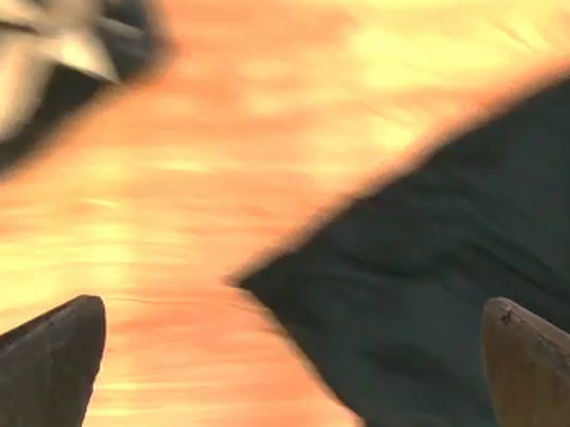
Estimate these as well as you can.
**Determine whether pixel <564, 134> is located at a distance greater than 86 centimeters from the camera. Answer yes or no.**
No.

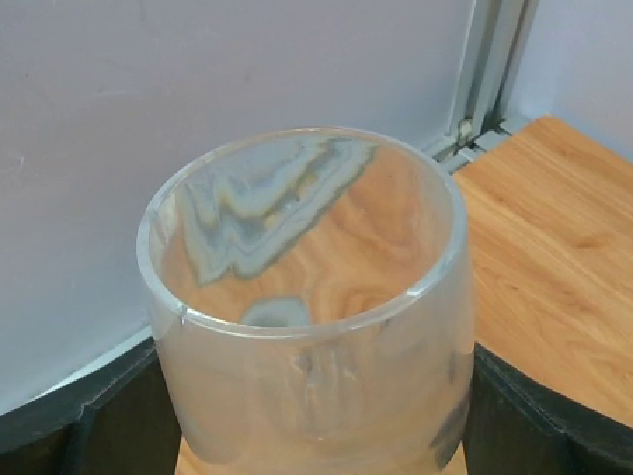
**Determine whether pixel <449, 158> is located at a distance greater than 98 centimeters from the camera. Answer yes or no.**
No.

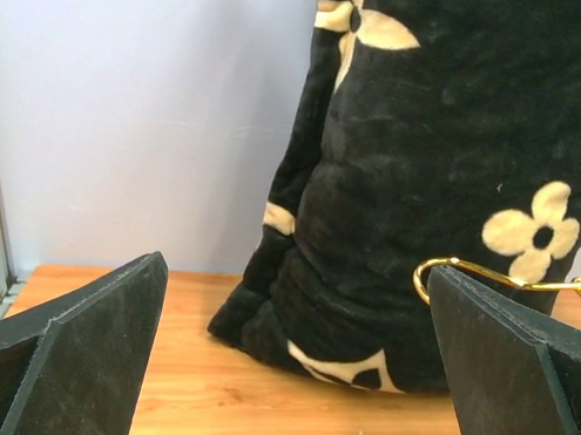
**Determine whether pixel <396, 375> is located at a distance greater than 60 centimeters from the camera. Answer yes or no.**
No.

